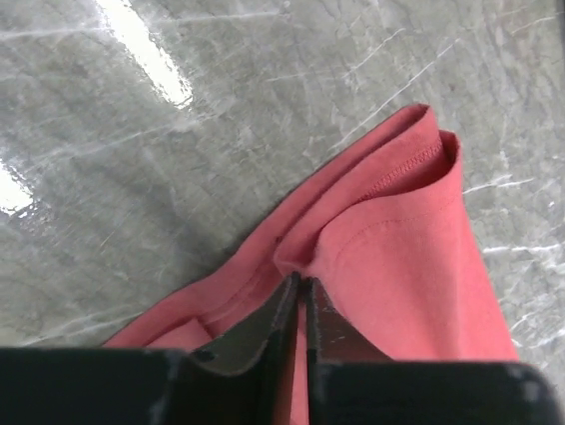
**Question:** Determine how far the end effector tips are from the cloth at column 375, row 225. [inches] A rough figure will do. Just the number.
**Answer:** 2

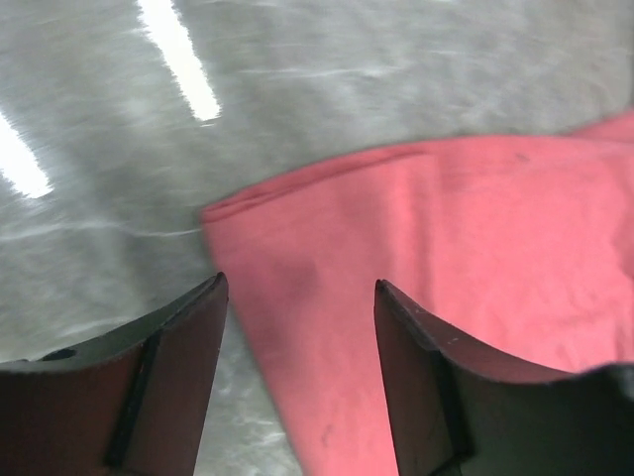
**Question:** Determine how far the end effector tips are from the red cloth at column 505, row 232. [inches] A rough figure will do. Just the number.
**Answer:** 7

